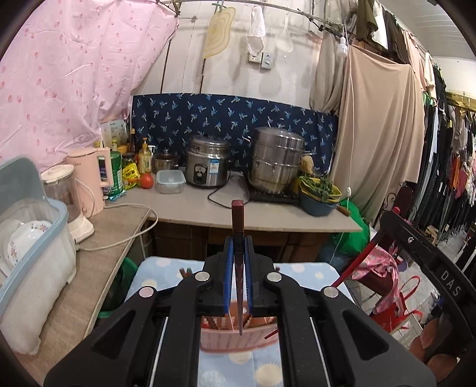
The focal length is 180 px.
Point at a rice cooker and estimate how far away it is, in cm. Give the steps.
Pixel: (208, 162)
Opposite edges: (186, 160), (227, 163)
Size in pixels = sqrt((227 - 186)^2 + (163 - 160)^2) = 41 px
Actual size: about 21.8 cm
Depth = focal length * actual size / size in pixels = 180 * 21.8 / 41 = 95.7 cm
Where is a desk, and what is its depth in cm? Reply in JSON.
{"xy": [155, 277], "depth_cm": 45.9}
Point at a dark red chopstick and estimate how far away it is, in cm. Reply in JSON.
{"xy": [238, 232], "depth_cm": 10.8}
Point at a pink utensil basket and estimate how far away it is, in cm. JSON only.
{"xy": [238, 339], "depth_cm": 25.8}
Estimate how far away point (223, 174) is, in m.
0.989
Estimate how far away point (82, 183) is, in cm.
46.8
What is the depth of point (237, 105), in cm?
105.7
